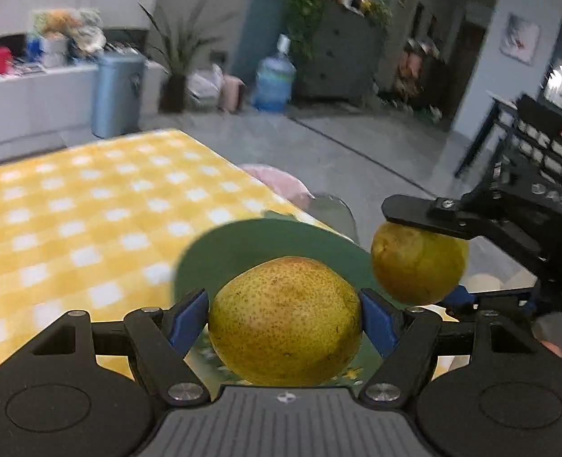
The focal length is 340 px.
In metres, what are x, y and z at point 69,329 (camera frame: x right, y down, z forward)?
(-0.060, 0.029, 0.079)

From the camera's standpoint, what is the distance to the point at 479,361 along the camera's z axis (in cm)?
6.5

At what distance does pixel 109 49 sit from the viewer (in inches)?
58.37

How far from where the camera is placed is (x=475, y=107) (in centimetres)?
350.6

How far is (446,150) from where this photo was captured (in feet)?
10.170

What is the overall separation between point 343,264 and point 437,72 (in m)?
5.036

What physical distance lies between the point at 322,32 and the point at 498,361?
113.86 inches

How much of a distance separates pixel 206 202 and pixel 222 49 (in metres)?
2.162

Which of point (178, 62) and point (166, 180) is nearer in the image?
point (166, 180)

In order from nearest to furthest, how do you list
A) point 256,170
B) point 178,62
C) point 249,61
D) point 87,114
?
point 256,170, point 87,114, point 178,62, point 249,61

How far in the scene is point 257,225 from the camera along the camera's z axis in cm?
27.1

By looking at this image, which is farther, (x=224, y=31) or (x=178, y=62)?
(x=224, y=31)

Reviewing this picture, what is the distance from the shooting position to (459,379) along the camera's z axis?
0.060 meters

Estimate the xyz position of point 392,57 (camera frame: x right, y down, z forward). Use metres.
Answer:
(1.458, -2.218, 3.825)

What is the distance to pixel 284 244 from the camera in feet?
0.939

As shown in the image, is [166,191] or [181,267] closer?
[181,267]

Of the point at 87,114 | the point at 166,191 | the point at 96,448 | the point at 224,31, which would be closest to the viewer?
the point at 96,448

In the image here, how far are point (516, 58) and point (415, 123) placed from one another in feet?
5.395

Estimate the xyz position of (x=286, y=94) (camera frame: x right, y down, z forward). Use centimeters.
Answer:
(4.0, -99.0, 235.8)

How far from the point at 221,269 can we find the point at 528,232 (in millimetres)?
204

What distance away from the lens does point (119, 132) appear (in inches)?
56.42

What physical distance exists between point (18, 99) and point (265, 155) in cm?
129.6

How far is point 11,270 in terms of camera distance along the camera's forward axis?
237mm
